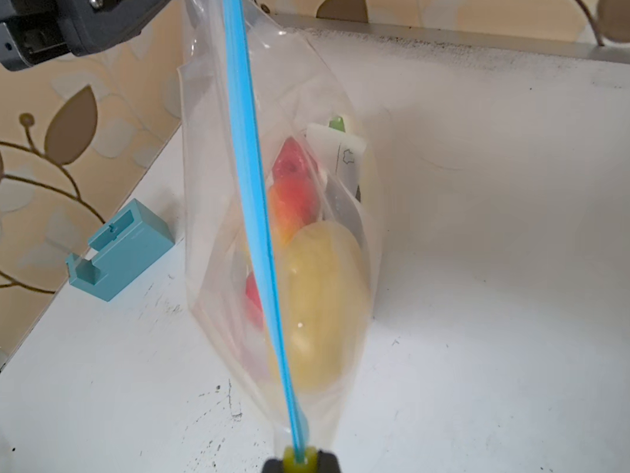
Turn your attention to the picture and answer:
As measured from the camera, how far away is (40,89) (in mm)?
511

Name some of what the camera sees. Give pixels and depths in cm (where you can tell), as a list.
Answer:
- teal block (120, 251): 45.5 cm
- blue zipper (249, 187)
- yellow-tan potato (321, 290)

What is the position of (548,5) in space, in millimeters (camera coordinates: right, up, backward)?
(232, 215, -416)

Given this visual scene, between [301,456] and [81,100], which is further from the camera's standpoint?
[81,100]

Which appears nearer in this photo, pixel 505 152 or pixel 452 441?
pixel 452 441

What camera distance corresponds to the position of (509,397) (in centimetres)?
29.2

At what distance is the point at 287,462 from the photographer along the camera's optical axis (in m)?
0.09

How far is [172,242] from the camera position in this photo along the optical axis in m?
0.49

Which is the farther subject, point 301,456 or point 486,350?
point 486,350

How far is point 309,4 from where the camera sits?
61.1cm

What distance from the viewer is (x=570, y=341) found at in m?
0.29

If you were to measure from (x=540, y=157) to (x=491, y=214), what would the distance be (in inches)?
2.64

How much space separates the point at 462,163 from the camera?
394 mm

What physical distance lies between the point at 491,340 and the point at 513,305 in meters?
0.03

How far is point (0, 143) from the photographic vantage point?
1.620 feet

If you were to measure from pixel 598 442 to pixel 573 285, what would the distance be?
104 mm

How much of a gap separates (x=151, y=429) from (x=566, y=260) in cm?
40.6

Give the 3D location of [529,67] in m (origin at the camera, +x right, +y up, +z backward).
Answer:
(0.215, 0.158, -0.416)
